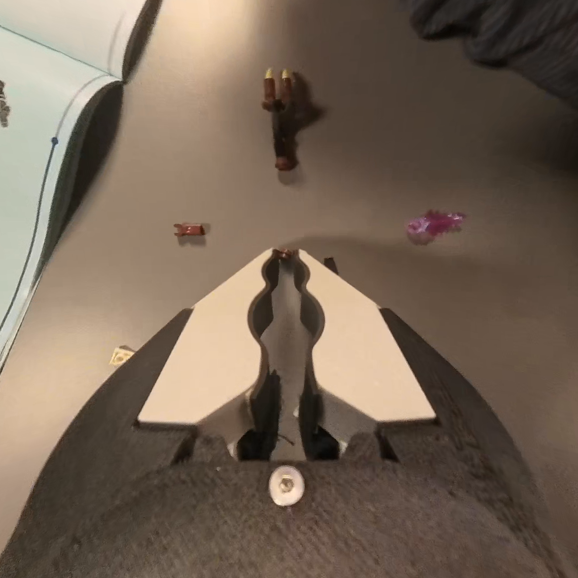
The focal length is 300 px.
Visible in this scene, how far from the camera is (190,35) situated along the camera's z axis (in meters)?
0.149

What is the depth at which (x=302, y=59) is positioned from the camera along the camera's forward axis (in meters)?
0.151

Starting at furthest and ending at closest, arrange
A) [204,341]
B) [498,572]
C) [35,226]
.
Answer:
[35,226], [204,341], [498,572]

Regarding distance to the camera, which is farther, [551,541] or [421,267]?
[421,267]

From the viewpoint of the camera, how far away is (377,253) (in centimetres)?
15.6

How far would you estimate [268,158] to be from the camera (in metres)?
0.153

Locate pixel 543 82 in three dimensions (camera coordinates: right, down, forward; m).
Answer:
(0.129, -0.105, 0.147)

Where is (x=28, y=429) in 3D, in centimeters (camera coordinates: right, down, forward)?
(-13.5, 7.3, 15.7)

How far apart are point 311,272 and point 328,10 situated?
0.141 metres

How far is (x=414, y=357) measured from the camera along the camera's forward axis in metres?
0.079

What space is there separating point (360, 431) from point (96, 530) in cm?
5.0

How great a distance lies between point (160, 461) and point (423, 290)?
14.3 cm

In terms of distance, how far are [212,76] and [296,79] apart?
4.3cm

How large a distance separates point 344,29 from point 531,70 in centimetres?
9.6

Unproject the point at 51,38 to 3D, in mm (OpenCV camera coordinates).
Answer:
(-116, -123, 144)

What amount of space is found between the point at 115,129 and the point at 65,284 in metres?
0.084

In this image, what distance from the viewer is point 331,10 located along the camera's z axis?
15.0cm

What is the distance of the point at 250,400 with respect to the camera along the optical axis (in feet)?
0.226

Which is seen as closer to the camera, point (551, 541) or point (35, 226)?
point (551, 541)

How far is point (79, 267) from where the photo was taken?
0.503ft

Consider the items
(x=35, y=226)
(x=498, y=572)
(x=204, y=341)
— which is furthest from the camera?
(x=35, y=226)

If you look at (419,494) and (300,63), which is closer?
(419,494)

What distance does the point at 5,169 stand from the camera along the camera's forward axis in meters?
0.138
